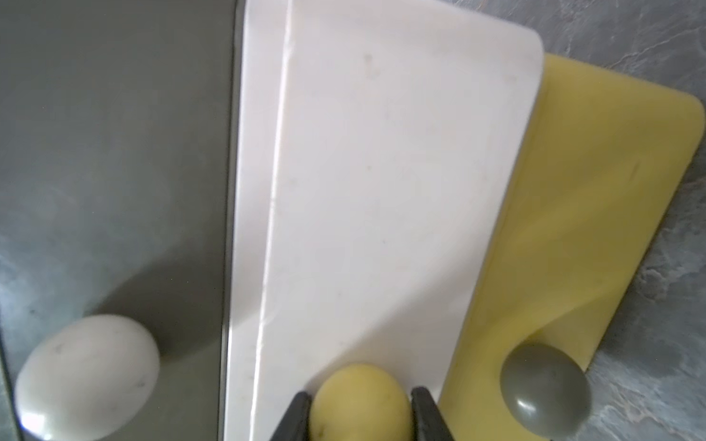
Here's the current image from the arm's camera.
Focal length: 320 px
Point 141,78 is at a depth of 7 centimetres.
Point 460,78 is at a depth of 8 centimetres.
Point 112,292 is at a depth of 9 centimetres.
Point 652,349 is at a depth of 11 centimetres.
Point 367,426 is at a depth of 8 centimetres.
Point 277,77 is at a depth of 7 centimetres.
